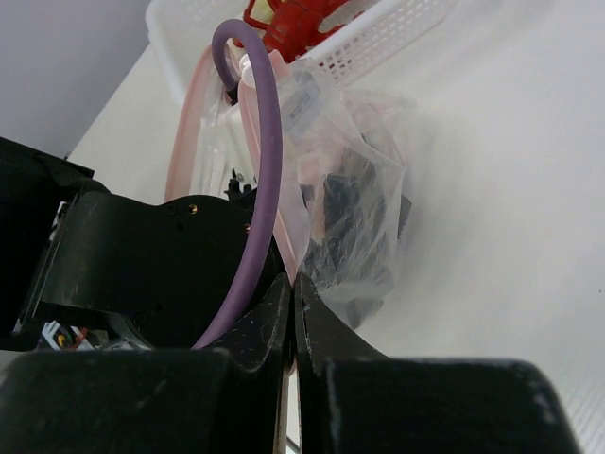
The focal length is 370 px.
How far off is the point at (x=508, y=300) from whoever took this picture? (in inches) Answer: 12.4in.
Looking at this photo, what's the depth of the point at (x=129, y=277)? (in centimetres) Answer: 13.0cm.
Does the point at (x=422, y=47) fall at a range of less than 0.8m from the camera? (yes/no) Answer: Yes.
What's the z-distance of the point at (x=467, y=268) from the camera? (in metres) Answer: 0.336m.
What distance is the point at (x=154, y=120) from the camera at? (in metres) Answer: 0.569m.
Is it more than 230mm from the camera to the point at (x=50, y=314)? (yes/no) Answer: No.
